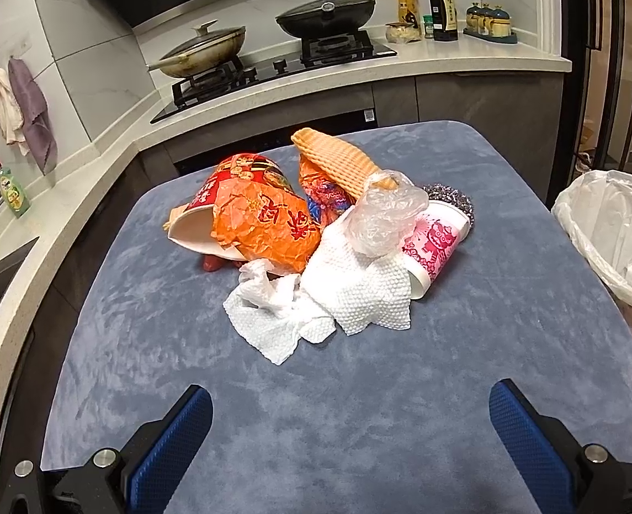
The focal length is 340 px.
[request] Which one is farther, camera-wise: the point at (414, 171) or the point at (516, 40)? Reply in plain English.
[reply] The more distant is the point at (516, 40).
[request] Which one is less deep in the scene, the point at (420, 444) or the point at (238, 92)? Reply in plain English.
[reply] Should be the point at (420, 444).
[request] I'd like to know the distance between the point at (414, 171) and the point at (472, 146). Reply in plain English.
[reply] Somewhere around 13.3 centimetres.
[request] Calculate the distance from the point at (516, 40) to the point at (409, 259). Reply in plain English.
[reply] Around 116.1 centimetres, point to point.
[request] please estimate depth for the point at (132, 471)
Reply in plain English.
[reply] 6.3 centimetres or so.
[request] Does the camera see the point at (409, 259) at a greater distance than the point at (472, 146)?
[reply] no
